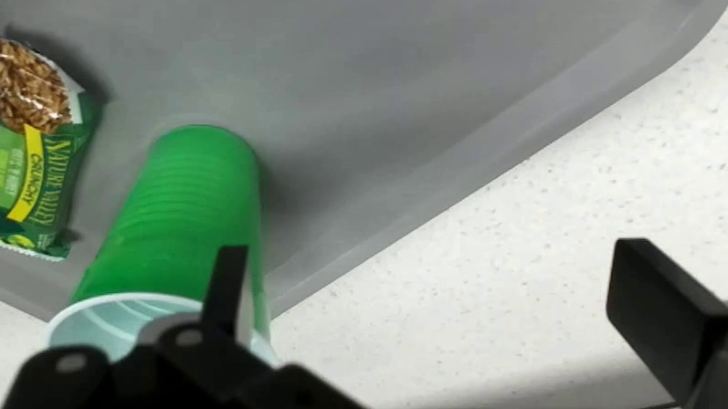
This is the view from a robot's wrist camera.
Prompt: How far off is the green cup near (198, 201) from whoever took this picture?
Response: 27.5 centimeters

Prompt: How far off is the spot at pixel (597, 372) from whoever took this picture?
Response: 49.5 centimeters

Prompt: How far off is the spot at pixel (266, 408) from whoever took this picture?
Response: 8.7 centimeters

Prompt: How far off is the spot at pixel (654, 139) from whoever took this picture?
Response: 34.6 centimeters

Prompt: How far off is the spot at pixel (724, 96) from whoever took this picture?
Response: 32.9 centimeters

Prompt: How far off is the spot at pixel (153, 373) from whoever took this picture?
Response: 10.9 centimeters

Prompt: How far does the camera sit from the spot at pixel (14, 243)?
Response: 34.4 centimeters

Prompt: Please tell me the depth of the spot at pixel (209, 363) as seen from the camera.
Response: 10.3 centimeters

